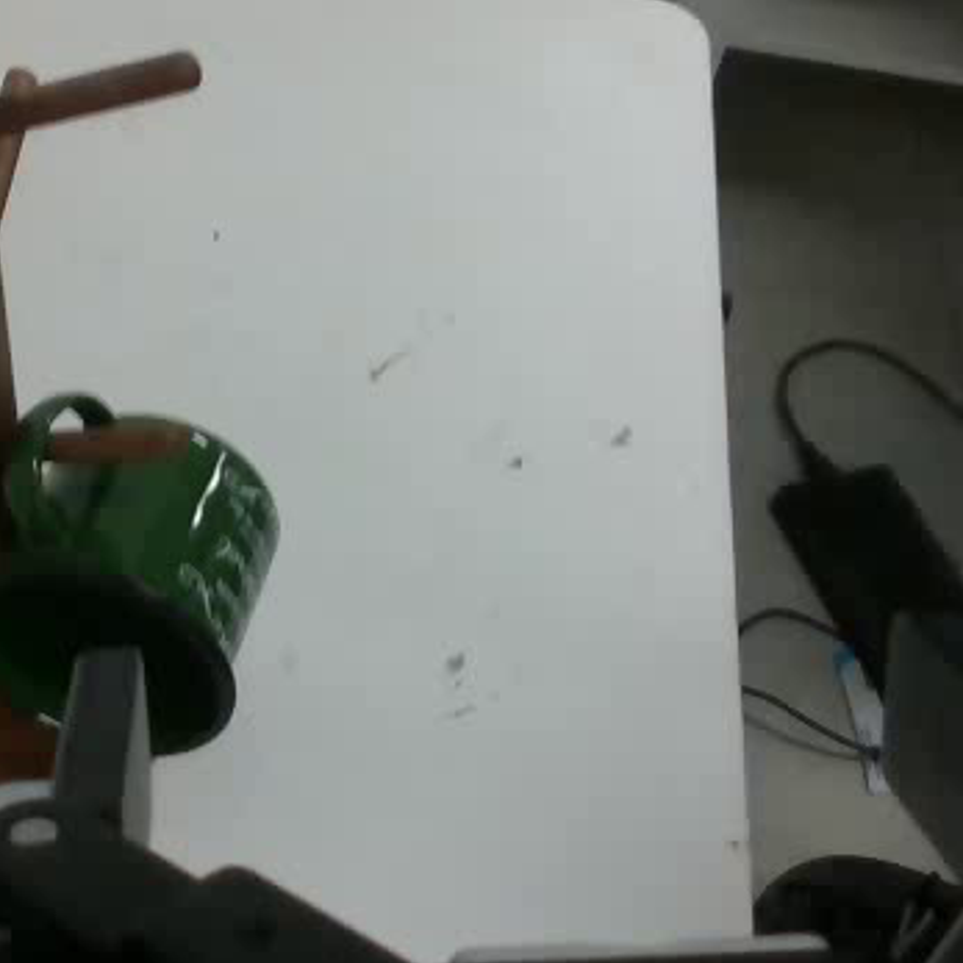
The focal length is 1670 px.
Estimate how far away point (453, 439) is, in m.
0.705
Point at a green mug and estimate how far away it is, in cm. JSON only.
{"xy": [151, 553], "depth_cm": 49.7}
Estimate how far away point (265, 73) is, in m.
0.832
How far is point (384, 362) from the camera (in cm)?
72.8
